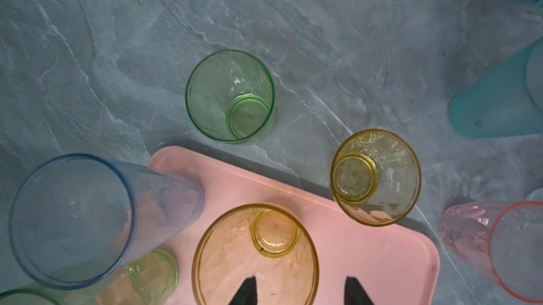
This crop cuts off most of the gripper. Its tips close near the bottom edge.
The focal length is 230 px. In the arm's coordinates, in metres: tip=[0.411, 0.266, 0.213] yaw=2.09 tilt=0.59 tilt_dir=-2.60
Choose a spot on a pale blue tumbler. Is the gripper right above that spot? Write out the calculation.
Pale blue tumbler: pixel (540, 93)
Spot straight below the gripper: (298, 222)
Gap right in the picture ≈ 0.206 m
Gap up in the picture ≈ 0.114 m
Picture right, in the arm's axes = (cos(yaw), sin(yaw)) = (cos(2.09), sin(2.09)) = (-0.496, 0.868)
Picture up, in the arm's axes = (-sin(yaw), cos(yaw)) = (-0.868, -0.496)
Move = gap right × picture right + gap up × picture up = 0.206 × (-0.496, 0.868) + 0.114 × (-0.868, -0.496) = (-0.201, 0.122) m
Target = tip + move = (0.411, 0.266) + (-0.201, 0.122) = (0.210, 0.388) m
Distance to move = √((-0.201)² + 0.122²) = 0.235 m
Lined up (within 0.02 m)? 0.235 ≥ 0.02, so no
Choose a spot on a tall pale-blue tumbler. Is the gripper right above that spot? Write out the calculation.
Tall pale-blue tumbler: pixel (64, 229)
Spot straight below the gripper: (298, 222)
Gap right in the picture ≈ -0.161 m
Gap up in the picture ≈ 0.013 m (measured in the arm's xy plane; from this camera angle, the point appears below the landing spot)
Picture right, in the arm's axes = (cos(yaw), sin(yaw)) = (cos(2.09), sin(2.09)) = (-0.496, 0.868)
Picture up, in the arm's axes = (-sin(yaw), cos(yaw)) = (-0.868, -0.496)
Move = gap right × picture right + gap up × picture up = -0.161 × (-0.496, 0.868) + 0.013 × (-0.868, -0.496) = (0.069, -0.146) m
Target = tip + move = (0.411, 0.266) + (0.069, -0.146) = (0.480, 0.120) m
Distance to move = √(0.069² + (-0.146)²) = 0.161 m
Lined up (within 0.02 m)? 0.161 ≥ 0.02, so no
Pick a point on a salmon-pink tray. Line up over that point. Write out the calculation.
Salmon-pink tray: pixel (388, 256)
Spot straight below the gripper: (298, 222)
Gap right in the picture ≈ 0.114 m
Gap up in the picture ≈ -0.040 m
Picture right, in the arm's axes = (cos(yaw), sin(yaw)) = (cos(2.09), sin(2.09)) = (-0.496, 0.868)
Picture up, in the arm's axes = (-sin(yaw), cos(yaw)) = (-0.868, -0.496)
Move = gap right × picture right + gap up × picture up = 0.114 × (-0.496, 0.868) + (-0.040) × (-0.868, -0.496) = (-0.022, 0.119) m
Target = tip + move = (0.411, 0.266) + (-0.022, 0.119) = (0.389, 0.385) m
Distance to move = √((-0.022)² + 0.119²) = 0.121 m
Lined up before moving (within 0.02 m)? 0.121 ≥ 0.02, so no
